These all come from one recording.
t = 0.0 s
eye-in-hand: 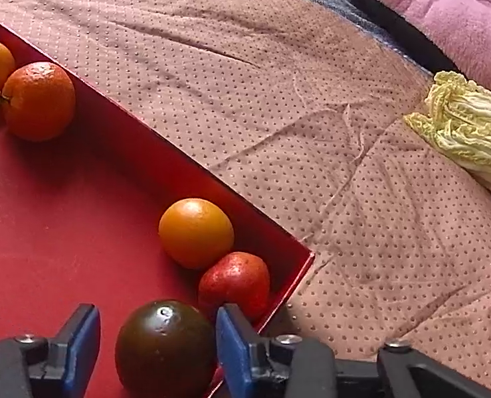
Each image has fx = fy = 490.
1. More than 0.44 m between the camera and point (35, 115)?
No.
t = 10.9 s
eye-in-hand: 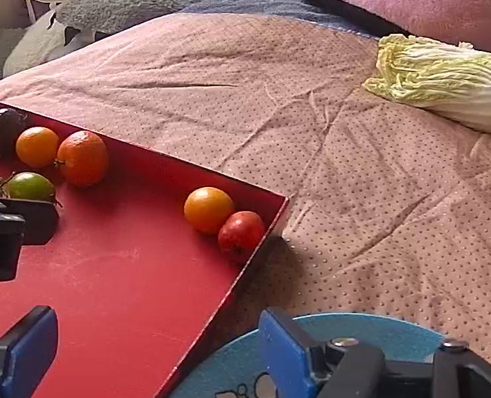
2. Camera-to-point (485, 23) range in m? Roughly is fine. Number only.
0.50
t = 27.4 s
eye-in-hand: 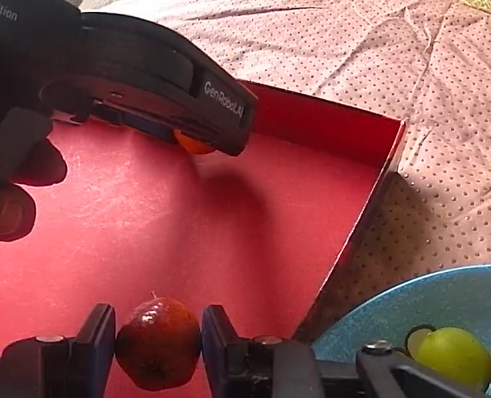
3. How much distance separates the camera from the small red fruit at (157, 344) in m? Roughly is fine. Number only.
0.13
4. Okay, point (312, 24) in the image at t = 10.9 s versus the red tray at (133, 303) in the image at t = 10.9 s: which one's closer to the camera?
red tray at (133, 303) in the image at t = 10.9 s
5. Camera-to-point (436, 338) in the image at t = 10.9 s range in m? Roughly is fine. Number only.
0.25
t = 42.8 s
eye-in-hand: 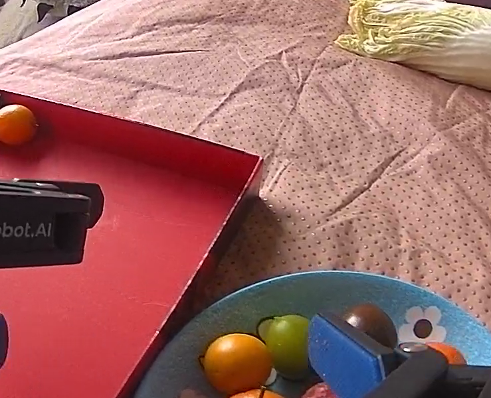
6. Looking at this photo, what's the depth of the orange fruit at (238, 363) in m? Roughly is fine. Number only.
0.22
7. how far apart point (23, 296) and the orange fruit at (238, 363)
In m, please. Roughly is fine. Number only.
0.13
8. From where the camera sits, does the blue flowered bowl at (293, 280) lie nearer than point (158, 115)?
Yes.
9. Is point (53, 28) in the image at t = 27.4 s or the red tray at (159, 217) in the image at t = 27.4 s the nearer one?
point (53, 28) in the image at t = 27.4 s
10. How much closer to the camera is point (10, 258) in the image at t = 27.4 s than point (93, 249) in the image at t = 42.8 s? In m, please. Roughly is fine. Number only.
0.05
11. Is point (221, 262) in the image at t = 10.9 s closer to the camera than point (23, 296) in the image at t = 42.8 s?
No.
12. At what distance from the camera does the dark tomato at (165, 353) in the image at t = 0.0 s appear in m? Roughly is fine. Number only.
0.13
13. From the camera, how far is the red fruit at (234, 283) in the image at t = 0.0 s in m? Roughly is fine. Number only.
0.19
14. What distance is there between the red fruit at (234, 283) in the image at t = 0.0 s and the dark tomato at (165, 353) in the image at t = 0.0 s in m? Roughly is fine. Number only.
0.06
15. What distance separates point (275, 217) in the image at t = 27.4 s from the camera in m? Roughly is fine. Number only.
0.25
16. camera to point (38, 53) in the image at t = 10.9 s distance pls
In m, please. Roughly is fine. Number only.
0.95
